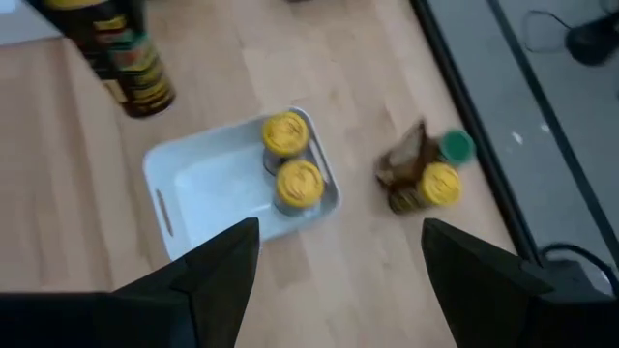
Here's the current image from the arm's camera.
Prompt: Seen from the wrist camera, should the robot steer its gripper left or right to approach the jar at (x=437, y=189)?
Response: right

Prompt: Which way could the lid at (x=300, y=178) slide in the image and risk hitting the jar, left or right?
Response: right

